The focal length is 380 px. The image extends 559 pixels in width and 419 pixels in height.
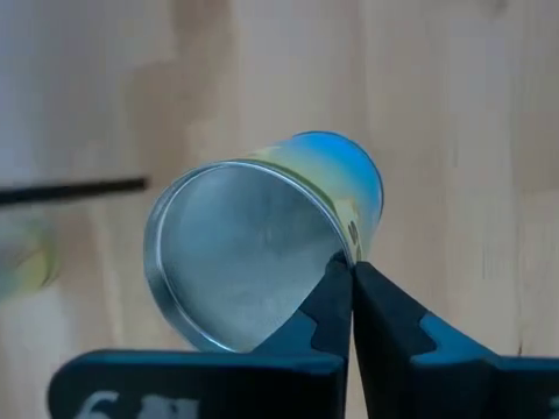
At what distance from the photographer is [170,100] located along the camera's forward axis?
29.8cm

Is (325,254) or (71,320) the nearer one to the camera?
(325,254)

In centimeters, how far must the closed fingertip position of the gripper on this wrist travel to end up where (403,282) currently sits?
18.4

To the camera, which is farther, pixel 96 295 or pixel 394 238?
pixel 96 295

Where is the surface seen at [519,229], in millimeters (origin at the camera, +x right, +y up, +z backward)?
(169, -14, -249)

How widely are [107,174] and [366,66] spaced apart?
22.0 centimetres

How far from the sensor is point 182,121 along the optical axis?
29.8cm

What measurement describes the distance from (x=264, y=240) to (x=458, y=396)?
0.304 ft

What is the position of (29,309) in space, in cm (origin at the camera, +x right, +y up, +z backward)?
(-22.4, -9.0, -35.7)

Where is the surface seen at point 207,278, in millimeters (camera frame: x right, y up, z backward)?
(-25, -24, -135)

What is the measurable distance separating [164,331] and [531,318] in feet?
0.95

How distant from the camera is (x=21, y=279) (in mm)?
312

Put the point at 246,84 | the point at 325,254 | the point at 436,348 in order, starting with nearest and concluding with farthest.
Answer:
the point at 436,348, the point at 325,254, the point at 246,84

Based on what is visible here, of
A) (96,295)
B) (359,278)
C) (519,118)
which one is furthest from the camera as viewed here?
(96,295)

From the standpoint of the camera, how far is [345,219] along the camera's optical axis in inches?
4.37

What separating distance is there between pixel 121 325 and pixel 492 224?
311 mm

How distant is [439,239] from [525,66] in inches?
5.06

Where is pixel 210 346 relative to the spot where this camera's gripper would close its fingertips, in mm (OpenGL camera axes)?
(-44, -28, -26)

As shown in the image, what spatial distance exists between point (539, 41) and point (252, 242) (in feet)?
0.78

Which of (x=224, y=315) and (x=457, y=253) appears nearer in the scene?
(x=224, y=315)

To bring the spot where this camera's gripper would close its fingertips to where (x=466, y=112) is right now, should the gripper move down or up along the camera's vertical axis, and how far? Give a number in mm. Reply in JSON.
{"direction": "up", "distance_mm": 87}

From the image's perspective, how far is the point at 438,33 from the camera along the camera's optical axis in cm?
24.5

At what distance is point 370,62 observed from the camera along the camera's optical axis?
0.847ft

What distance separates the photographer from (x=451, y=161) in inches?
10.00

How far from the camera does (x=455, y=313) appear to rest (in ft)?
0.88

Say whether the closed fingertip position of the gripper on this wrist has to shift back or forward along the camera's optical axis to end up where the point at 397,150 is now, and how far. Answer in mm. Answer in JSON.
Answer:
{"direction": "forward", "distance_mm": 154}

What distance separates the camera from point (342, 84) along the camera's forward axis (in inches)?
10.42
